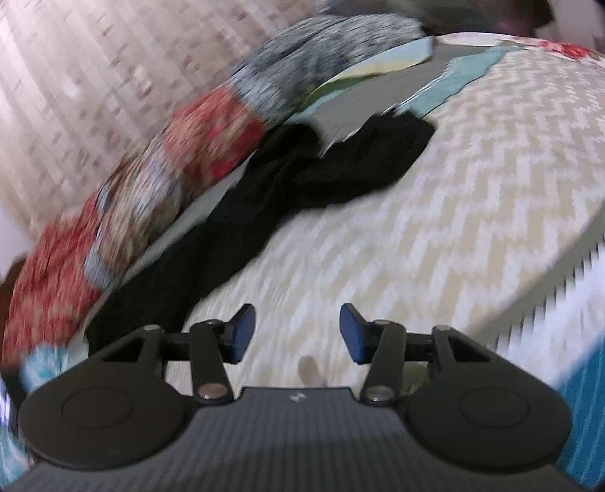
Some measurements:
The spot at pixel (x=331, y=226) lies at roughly 28cm from the camera.
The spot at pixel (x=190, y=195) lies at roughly 65cm from the camera.
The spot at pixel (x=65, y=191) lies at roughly 108cm from the camera.
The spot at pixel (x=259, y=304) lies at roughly 27cm from the camera.
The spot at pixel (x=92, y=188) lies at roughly 112cm from the camera.
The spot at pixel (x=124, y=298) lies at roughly 38cm from the camera.
